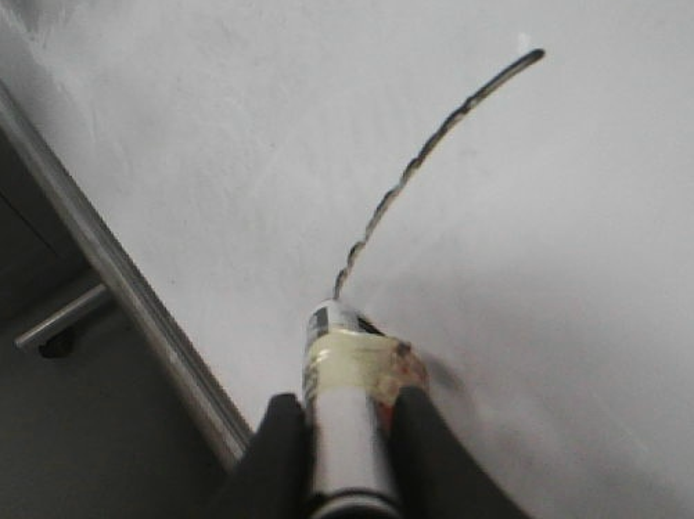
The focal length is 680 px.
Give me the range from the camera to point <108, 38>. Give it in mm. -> 298
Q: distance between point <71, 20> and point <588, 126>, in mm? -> 256
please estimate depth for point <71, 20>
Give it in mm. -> 319
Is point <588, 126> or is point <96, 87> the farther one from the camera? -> point <96, 87>
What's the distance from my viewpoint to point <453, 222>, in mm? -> 191
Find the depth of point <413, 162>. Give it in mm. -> 197
